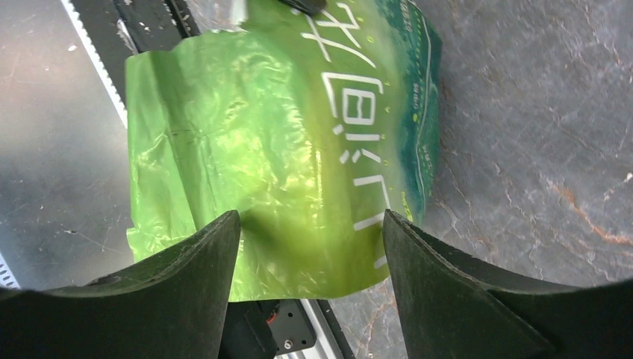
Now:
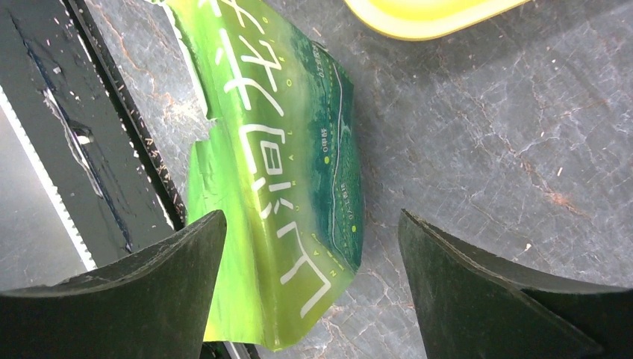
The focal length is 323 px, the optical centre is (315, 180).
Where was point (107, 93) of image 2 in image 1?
[173, 22]
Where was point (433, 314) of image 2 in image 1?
on the gripper
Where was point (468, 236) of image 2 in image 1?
[553, 165]
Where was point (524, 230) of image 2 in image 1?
[625, 158]
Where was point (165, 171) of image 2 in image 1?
hidden
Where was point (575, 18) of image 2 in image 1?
out of view
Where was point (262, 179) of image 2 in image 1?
moved
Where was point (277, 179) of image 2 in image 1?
moved
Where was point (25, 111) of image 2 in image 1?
[102, 45]
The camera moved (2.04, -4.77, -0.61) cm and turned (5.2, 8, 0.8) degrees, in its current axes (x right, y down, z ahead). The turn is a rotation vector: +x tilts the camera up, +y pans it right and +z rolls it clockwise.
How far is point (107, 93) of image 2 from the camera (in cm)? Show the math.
Match in image 1: (173, 22)
Lens distortion: small
Corrected for the turn = (173, 22) rotated by (-5.2, -8, -0.8) degrees = (120, 49)
Parallax in y = 49 − 93 = -44 px
Pixels from centre = 49 − 180 = -131 px
Depth = (focal length × move down − pixels from centre × move ahead) / parallax = (323 × (-4.77) − (-131) × (-0.61)) / (-44) = (-1540.71 − 79.91) / (-44) = -1620.62 / (-44) = 36.8 cm
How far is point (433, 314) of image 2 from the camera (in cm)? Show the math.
Match in image 1: it moves with the camera, so can't triangulate
Depth ≈ 10.7 cm
